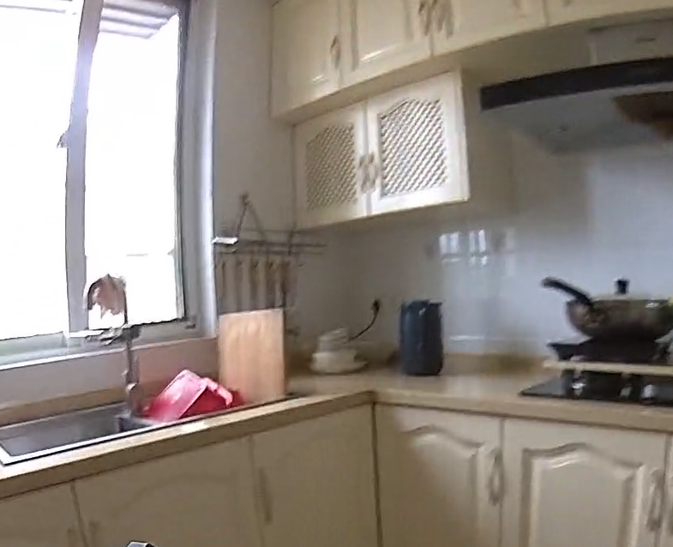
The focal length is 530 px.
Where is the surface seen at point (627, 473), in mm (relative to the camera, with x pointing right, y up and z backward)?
(633, -412, -972)

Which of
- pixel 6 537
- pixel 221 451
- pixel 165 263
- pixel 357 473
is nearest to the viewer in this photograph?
pixel 6 537

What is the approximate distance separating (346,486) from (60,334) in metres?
0.993

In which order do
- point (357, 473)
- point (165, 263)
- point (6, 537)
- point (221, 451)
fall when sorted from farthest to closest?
point (165, 263) > point (357, 473) > point (221, 451) > point (6, 537)

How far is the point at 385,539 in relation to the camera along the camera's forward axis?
4.712ft

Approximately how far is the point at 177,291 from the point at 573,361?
1.323 metres

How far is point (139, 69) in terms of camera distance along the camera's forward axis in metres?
1.828

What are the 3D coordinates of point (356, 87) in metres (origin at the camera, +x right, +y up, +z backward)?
(0.056, 0.669, -1.827)

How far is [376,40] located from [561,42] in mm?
644

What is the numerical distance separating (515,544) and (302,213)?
144.7cm

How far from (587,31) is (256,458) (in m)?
1.429

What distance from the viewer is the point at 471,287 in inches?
74.79

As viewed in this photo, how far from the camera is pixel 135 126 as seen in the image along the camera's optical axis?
179.7 centimetres

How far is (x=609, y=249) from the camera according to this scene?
60.90 inches

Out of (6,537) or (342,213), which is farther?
(342,213)

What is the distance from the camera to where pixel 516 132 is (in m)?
1.816

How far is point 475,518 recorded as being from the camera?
1.232m

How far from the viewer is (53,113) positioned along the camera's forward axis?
156.3cm

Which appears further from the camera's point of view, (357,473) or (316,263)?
(316,263)

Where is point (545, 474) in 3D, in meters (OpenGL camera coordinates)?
(0.490, -0.458, -1.112)

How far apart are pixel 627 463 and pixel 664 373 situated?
0.708 ft

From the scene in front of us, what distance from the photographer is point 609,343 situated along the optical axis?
1.194m

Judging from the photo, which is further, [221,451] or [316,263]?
[316,263]
